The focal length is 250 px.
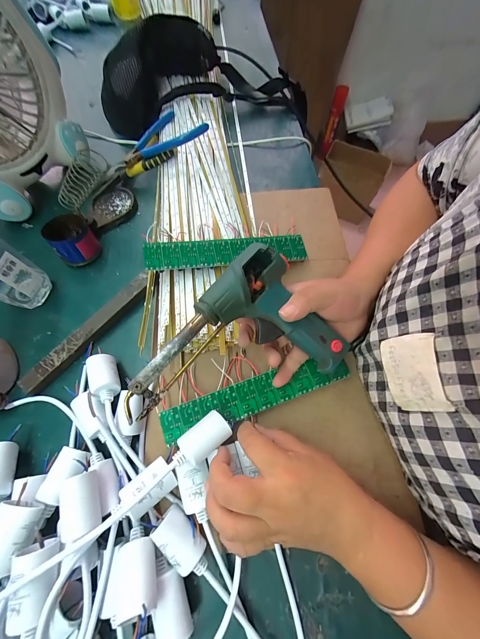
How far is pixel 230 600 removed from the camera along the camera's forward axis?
205mm

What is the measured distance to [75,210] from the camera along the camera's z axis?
1.087ft

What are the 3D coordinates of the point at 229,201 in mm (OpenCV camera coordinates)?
(-16, -171, 361)

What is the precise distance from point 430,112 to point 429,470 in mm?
1412

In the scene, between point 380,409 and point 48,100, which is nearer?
point 380,409

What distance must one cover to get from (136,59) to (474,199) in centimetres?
51.4

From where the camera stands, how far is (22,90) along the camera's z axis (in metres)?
0.350

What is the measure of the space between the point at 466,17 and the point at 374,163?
1.343ft

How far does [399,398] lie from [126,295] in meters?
0.304

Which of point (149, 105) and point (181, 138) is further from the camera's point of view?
point (149, 105)

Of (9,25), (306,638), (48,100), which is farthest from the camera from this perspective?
(48,100)

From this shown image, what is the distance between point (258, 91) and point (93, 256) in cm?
39.4

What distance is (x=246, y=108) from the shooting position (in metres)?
0.440

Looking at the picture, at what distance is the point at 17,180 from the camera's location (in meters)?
0.349

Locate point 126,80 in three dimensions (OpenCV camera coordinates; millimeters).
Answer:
(-179, -378, 394)

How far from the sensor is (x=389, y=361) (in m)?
0.206

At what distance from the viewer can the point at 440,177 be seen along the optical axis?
24.8 cm

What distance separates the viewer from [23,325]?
31.4cm

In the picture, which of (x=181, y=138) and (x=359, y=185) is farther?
(x=359, y=185)

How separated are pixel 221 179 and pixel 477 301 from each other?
0.341m

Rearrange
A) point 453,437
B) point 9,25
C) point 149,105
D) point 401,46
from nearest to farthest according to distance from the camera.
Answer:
point 453,437
point 9,25
point 149,105
point 401,46

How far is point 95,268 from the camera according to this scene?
1.137ft

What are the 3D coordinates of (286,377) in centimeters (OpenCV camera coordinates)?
(4.8, 6.1, 26.1)
